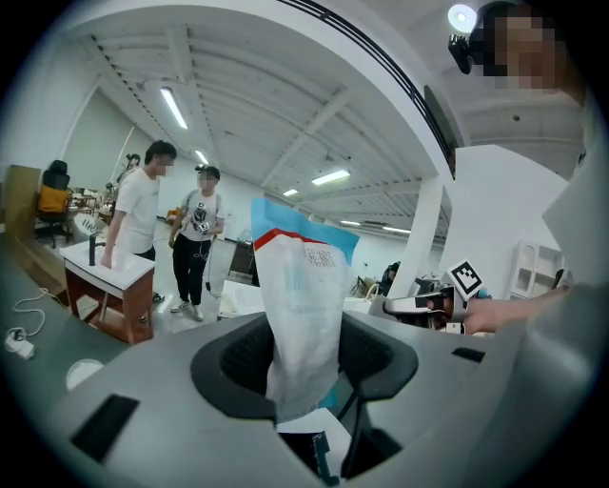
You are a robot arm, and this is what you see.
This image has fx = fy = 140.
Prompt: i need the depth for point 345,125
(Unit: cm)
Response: 173.3 cm

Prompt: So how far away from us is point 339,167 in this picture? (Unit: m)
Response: 2.977 m

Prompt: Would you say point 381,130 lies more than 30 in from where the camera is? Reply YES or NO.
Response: YES

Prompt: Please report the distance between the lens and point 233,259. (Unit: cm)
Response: 293.9 cm

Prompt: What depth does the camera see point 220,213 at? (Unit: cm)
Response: 141.6 cm

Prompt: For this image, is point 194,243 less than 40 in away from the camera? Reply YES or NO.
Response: NO

